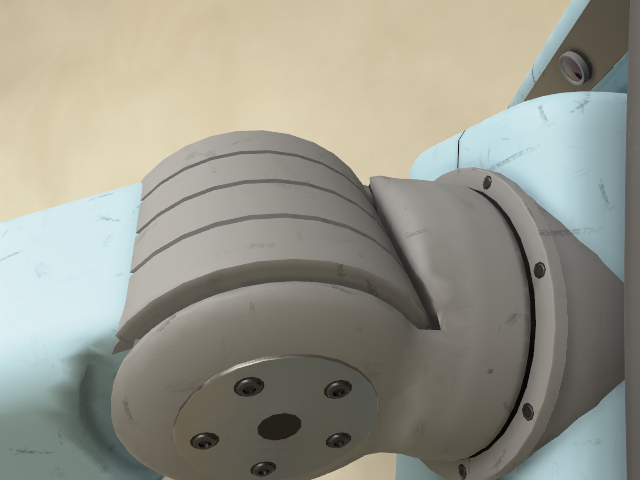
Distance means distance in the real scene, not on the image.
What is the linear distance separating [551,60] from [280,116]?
0.928 metres

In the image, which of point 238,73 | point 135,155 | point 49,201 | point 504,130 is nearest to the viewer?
point 504,130

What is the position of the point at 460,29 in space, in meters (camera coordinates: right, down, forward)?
(0.288, -0.431, 1.078)

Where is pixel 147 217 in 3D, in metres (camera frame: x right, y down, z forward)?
(-0.061, -0.008, 0.185)

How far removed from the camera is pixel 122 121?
4.878 ft

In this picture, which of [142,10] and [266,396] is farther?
[142,10]

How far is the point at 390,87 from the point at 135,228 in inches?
40.16

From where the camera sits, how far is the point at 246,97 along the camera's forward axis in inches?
51.20

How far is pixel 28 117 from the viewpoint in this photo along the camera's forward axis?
1.684 m

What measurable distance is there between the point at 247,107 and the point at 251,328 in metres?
1.211

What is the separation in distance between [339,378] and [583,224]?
0.362 ft

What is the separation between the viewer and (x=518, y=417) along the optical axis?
18.7 cm

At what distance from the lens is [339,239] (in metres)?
0.162

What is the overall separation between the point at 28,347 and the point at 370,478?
0.994 metres

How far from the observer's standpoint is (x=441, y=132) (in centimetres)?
106.4

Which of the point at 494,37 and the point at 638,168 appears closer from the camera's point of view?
the point at 638,168

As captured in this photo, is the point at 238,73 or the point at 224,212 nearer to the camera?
the point at 224,212

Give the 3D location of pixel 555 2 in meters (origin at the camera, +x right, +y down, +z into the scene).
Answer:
(0.448, -0.452, 1.000)

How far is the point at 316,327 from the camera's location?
0.150m

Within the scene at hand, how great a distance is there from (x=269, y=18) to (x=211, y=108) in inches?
10.44

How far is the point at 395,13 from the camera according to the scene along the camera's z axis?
115.0cm

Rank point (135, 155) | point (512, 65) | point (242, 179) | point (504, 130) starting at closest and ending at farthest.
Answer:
point (242, 179) → point (504, 130) → point (512, 65) → point (135, 155)

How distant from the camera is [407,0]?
1141 mm
